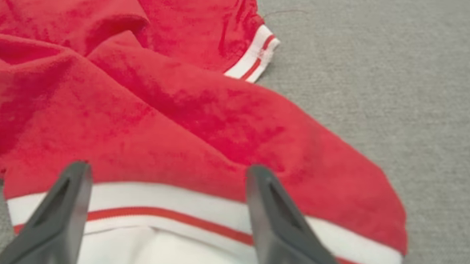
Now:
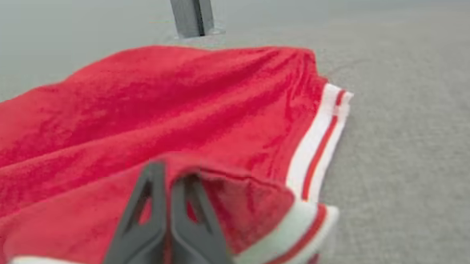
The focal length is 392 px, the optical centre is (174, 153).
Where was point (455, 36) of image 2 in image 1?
out of view
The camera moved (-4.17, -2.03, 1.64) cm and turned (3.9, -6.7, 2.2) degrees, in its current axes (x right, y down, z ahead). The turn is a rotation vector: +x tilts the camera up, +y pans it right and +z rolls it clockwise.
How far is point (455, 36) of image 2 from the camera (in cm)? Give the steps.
Match in image 1: out of view, so can't triangulate
Estimated depth ≈ 26.8 cm
